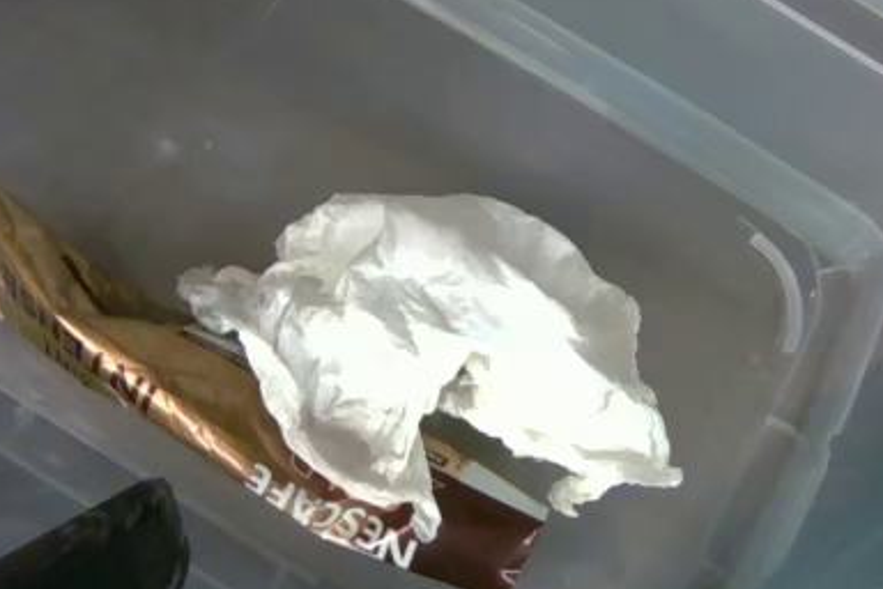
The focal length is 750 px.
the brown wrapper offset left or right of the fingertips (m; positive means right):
-0.137
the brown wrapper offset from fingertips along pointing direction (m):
0.094
